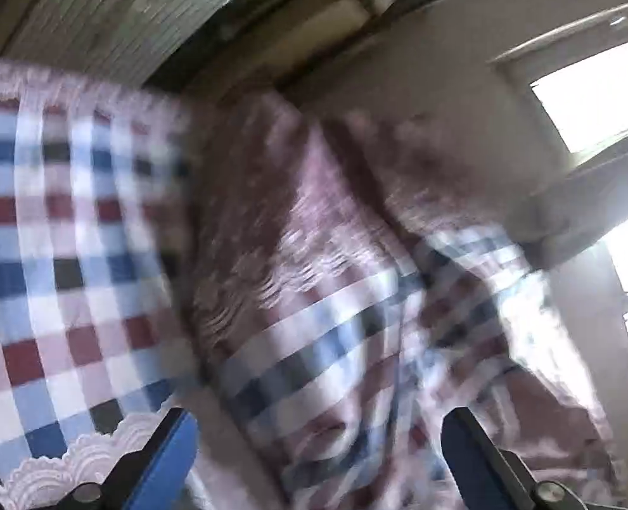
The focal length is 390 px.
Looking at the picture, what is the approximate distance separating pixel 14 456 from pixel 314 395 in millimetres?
202

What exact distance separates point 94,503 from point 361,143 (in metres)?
0.59

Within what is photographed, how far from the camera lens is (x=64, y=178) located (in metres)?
0.24

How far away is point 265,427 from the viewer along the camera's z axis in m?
0.27

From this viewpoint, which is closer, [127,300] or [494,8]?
[127,300]

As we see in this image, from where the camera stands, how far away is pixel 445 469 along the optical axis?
12.42 inches

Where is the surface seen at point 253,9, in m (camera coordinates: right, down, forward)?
(-0.136, -0.568, 0.754)

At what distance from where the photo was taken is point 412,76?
91.2 cm

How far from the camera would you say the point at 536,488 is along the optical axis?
59mm

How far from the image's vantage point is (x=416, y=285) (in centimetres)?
40.9

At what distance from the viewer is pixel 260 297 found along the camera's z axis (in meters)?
0.27

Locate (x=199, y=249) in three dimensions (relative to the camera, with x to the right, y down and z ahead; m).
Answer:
(-0.092, -0.005, 0.304)

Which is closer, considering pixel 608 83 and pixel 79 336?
pixel 79 336

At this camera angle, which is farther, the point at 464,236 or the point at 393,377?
the point at 464,236

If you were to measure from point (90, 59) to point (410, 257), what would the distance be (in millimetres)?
702

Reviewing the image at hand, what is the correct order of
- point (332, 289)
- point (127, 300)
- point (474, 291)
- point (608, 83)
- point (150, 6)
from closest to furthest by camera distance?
point (127, 300)
point (332, 289)
point (474, 291)
point (150, 6)
point (608, 83)

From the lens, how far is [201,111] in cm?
43.6

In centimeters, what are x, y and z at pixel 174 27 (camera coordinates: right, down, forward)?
(-28.4, -48.4, 67.4)

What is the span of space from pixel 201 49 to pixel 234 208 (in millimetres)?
697

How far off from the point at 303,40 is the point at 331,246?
2.260 feet

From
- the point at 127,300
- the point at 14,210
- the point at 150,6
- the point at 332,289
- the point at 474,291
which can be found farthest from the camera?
the point at 150,6

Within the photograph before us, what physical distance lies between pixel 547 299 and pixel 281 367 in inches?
18.90

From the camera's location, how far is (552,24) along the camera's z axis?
773 millimetres
